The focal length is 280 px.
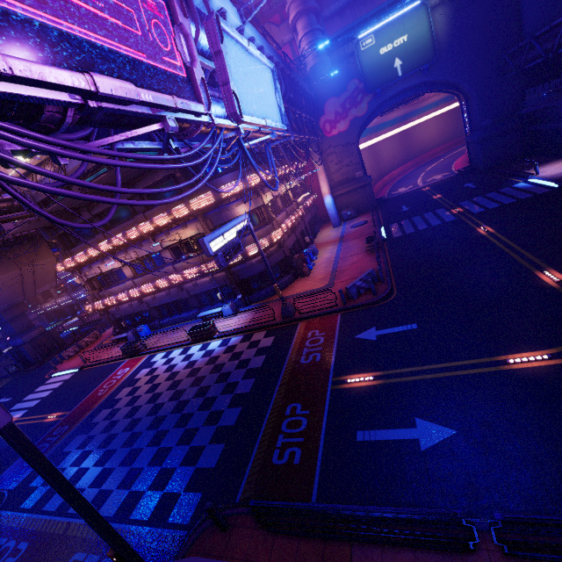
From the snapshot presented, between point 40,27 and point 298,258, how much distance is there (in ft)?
67.4

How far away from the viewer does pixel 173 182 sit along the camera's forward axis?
68.8 ft

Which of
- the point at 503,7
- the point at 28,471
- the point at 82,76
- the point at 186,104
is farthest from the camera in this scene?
the point at 503,7

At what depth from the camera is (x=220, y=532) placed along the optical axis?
8.08 metres

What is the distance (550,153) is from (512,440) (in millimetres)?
34465

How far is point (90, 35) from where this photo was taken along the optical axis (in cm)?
471

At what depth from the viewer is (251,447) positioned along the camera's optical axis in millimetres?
10609

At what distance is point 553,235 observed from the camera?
15375 millimetres

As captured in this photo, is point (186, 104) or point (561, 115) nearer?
point (186, 104)

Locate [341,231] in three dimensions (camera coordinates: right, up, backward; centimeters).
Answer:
(729, 601, -3406)

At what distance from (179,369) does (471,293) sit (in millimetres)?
17624

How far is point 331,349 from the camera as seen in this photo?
14133 millimetres

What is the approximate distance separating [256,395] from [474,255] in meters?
14.9

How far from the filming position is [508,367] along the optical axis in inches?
369

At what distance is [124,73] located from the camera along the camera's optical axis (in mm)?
5309

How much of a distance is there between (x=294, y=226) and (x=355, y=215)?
11.3 m

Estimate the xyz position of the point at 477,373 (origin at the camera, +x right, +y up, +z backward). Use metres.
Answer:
(6.73, -3.18, -9.64)

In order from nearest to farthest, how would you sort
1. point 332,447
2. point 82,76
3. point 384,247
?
point 82,76
point 332,447
point 384,247

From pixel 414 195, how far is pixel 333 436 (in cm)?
3522

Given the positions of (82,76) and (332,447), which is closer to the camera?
(82,76)

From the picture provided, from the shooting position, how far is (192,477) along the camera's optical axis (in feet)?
34.3

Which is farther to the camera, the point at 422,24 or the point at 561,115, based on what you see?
the point at 422,24

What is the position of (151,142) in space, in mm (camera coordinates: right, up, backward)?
(-4328, 4622, -9391)
